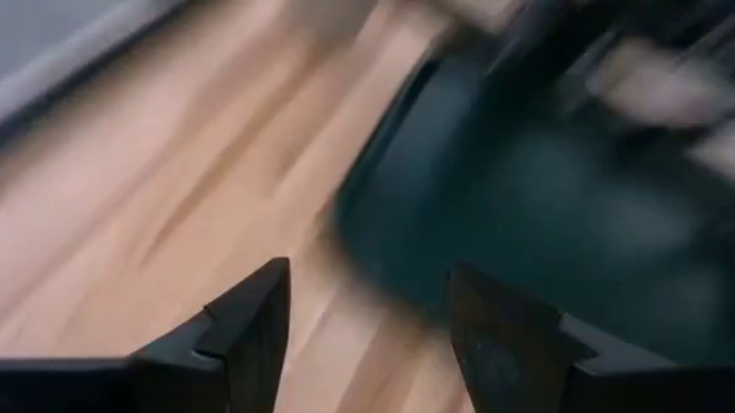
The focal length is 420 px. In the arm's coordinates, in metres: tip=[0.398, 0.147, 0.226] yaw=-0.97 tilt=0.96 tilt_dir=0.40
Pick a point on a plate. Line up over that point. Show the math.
Plate: at (492, 203)
Going straight down, the gripper lands at: (265, 405)
Offset right in the picture ≈ 0.223 m
Offset up in the picture ≈ 0.207 m
Picture right, in the arm's axes = (cos(yaw), sin(yaw)) = (cos(-0.97), sin(-0.97)) = (0.565, -0.825)
Picture up, in the arm's axes = (-sin(yaw), cos(yaw)) = (0.825, 0.565)
Move = offset right × picture right + offset up × picture up = 0.223 × (0.565, -0.825) + 0.207 × (0.825, 0.565) = (0.297, -0.067) m
Goal = tip + move = (0.398, 0.147) + (0.297, -0.067) = (0.695, 0.080) m
Length of the move = √(0.297² + (-0.067)²) = 0.304 m
Lined up already (within 0.02 m)? 0.304 ≥ 0.02, so no
